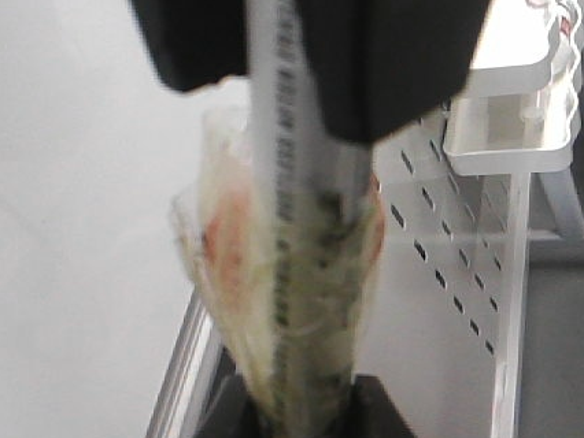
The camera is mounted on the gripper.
Is the camera more than 300 mm away from the spot at pixel [507, 147]?
[1] Yes [2] No
=> [1] Yes
So how far away from us is the spot at pixel [159, 382] in this picture?
[1] 204 mm [2] 97 mm
=> [1] 204 mm
dist the spot at pixel [472, 297] to the spot at pixel [427, 234]?
[1] 208 mm [2] 111 mm
=> [2] 111 mm
